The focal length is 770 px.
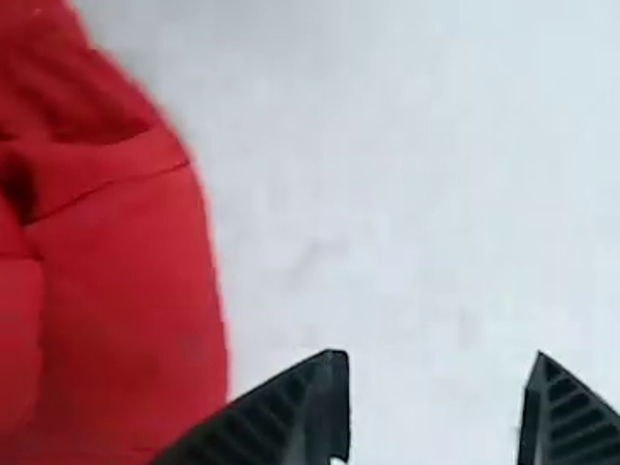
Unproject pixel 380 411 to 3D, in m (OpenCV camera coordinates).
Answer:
(0.021, 0.055, 0.231)

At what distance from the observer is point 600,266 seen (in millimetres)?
220

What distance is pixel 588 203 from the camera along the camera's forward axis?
218 millimetres

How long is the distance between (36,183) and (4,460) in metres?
0.086

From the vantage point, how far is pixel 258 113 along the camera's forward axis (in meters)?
0.226

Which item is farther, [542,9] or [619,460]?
[542,9]

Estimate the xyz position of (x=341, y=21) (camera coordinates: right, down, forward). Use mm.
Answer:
(9, -60, 221)

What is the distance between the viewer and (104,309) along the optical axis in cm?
23.1

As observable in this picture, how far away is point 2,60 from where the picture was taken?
22.9cm

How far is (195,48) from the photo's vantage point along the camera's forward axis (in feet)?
0.741

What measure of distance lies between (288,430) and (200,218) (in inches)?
4.92

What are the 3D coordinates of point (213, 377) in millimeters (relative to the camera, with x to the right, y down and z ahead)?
(-29, 43, 233)

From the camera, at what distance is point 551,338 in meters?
0.223

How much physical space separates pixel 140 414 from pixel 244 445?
0.137 meters

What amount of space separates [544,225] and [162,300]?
0.114m

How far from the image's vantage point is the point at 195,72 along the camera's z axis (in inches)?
8.91

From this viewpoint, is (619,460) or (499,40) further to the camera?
(499,40)

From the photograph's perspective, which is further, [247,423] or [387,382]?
[387,382]

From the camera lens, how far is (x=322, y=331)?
0.755ft

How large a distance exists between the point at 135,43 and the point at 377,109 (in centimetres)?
7.1

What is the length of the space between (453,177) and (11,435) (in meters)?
0.153
